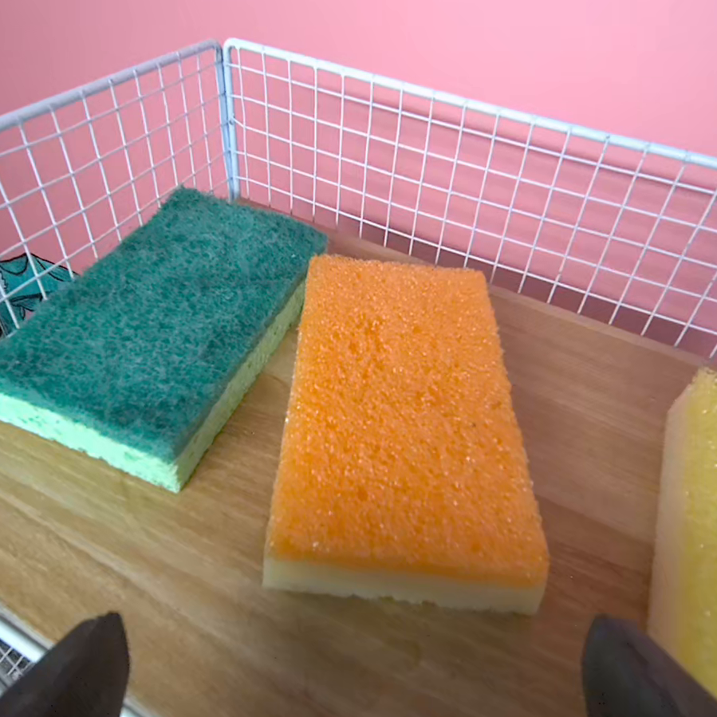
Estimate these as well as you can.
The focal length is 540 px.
[request] In the camera image, which one lacks the other on its right side: the orange sponge at (x=402, y=418) or the green sponge at (x=144, y=335)?
[reply] the orange sponge
[request] If columns are counted from the image's right edge, is the green sponge at (x=144, y=335)'s column number minus the orange sponge at (x=402, y=418)'s negative or positive?
[reply] positive
